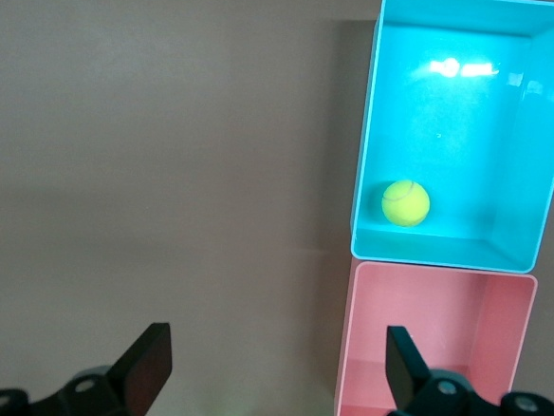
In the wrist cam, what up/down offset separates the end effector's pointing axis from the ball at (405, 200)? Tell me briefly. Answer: Estimate: 1.9 cm up.
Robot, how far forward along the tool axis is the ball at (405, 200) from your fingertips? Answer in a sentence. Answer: I'd say 33.8 cm.
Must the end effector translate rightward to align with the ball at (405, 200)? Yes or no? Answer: Yes
